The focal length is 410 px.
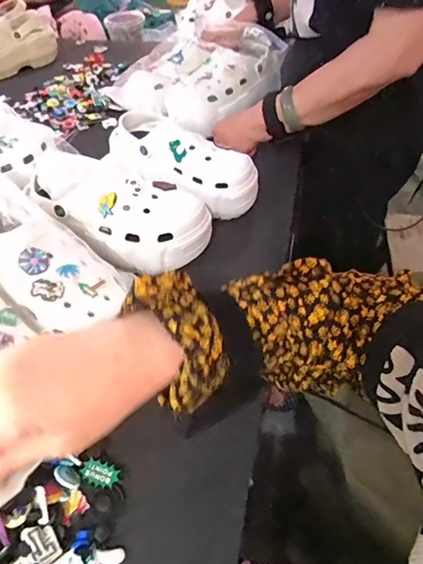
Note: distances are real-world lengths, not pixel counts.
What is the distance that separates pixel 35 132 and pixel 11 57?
0.500m

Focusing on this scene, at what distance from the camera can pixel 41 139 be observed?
67.6 cm

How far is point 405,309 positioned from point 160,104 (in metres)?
0.631

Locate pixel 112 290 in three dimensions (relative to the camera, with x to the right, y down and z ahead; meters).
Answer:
(-0.102, 0.008, 0.425)

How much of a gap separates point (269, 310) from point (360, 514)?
1.516 ft

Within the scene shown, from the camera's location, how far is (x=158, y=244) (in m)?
0.500

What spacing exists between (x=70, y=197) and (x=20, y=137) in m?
0.215

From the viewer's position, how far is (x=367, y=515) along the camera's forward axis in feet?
1.895

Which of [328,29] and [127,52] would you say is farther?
[127,52]

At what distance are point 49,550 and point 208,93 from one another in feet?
2.449

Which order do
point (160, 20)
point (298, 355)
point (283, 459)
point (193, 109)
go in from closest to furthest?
1. point (298, 355)
2. point (283, 459)
3. point (193, 109)
4. point (160, 20)

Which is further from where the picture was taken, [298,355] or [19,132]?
[19,132]

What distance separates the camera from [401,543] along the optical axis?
1.816ft

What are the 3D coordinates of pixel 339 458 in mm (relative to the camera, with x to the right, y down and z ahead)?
(186, 256, 599)

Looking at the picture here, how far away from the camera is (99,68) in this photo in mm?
1038

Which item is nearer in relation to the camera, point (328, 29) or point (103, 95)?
point (328, 29)

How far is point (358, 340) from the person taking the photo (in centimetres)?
30.5

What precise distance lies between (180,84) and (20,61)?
533 mm

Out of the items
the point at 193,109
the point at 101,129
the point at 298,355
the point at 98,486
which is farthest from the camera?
the point at 101,129

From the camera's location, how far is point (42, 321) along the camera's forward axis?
39.3 cm

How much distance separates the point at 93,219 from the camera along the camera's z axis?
20.10 inches

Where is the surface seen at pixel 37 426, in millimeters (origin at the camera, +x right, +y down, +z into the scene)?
(-92, 76, 218)

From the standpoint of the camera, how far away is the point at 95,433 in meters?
0.231
